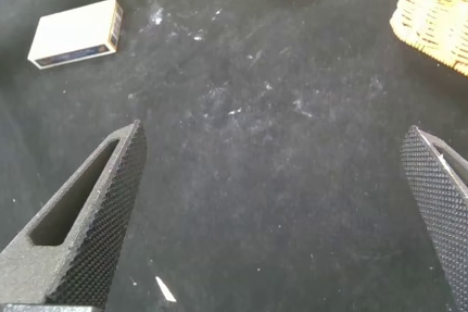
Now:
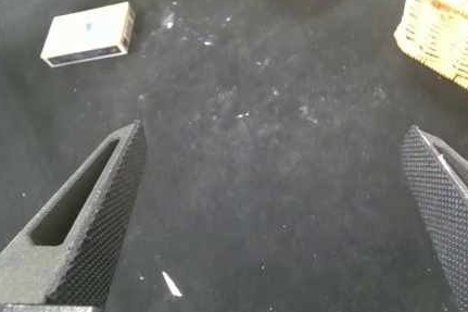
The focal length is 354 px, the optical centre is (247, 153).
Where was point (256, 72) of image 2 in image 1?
[248, 66]
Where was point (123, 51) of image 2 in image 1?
[111, 50]
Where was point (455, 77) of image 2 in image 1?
[455, 64]
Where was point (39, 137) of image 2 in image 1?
[29, 141]
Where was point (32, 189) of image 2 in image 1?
[22, 195]
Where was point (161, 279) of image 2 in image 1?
[154, 285]
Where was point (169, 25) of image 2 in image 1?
[158, 21]
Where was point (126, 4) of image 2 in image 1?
[113, 1]
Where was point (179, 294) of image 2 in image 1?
[173, 299]
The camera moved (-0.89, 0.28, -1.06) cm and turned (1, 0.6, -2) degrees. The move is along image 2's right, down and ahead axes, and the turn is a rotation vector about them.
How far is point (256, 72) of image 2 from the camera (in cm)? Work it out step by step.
Same point in image 1: (248, 66)
Lens distortion: small
Corrected for the turn = (248, 66) rotated by (-1, -0.6, 2) degrees = (247, 73)
Parallax in x = 247 - 256 = -9 px, too small to triangulate
Depth by eye ≈ 33.1 cm
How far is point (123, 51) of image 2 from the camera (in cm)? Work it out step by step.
Same point in image 1: (111, 50)
Lens distortion: small
Corrected for the turn = (111, 50) rotated by (-1, -0.6, 2) degrees = (111, 52)
Parallax in x = 111 - 123 = -12 px
Pixels from centre = 111 - 247 = -136 px
Depth = (focal length × move right - pixels from centre × move ahead) / parallax = (354 × (-0.89) - (-136) × (-1.06)) / (-12) = (-315.06 - 144.16) / (-12) = -459.22 / (-12) = 38.3 cm
